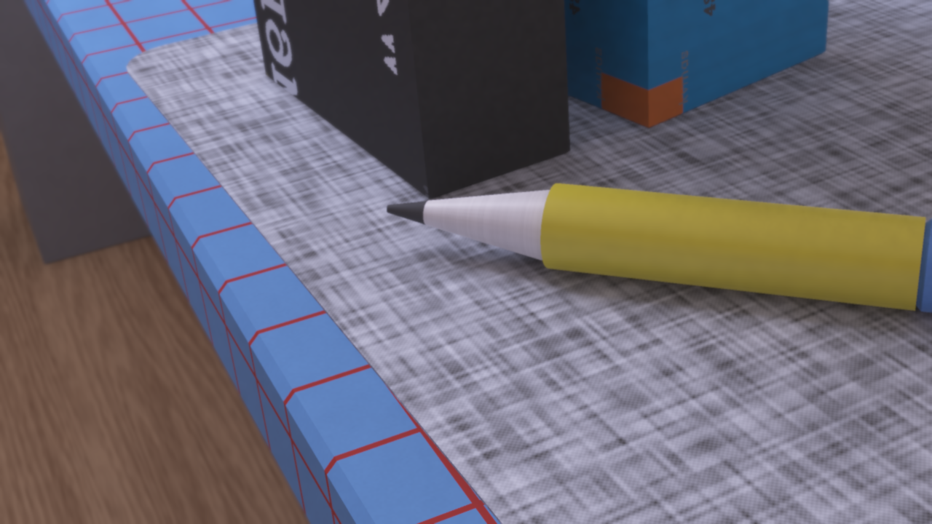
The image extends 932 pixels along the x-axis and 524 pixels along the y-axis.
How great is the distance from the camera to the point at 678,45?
0.300 m

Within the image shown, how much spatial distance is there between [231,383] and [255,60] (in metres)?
1.258

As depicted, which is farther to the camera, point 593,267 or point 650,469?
point 593,267

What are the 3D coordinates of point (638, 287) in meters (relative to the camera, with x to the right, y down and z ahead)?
(0.033, 0.005, 0.245)

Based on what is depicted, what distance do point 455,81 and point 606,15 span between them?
4.9 cm

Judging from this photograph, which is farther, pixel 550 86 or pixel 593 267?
pixel 550 86

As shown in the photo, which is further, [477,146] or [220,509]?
[220,509]

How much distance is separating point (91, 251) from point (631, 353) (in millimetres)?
1772

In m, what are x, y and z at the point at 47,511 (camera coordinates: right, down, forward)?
(-0.455, 0.271, 1.404)

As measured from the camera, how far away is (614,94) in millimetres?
310

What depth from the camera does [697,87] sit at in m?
0.310

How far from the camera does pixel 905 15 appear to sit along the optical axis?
1.164 ft

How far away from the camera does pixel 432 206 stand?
25.7cm

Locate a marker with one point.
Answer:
(703, 241)

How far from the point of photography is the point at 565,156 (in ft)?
0.972

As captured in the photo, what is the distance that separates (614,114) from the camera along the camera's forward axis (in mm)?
314

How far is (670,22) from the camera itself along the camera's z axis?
0.970ft

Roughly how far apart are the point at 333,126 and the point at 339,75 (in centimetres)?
2.0
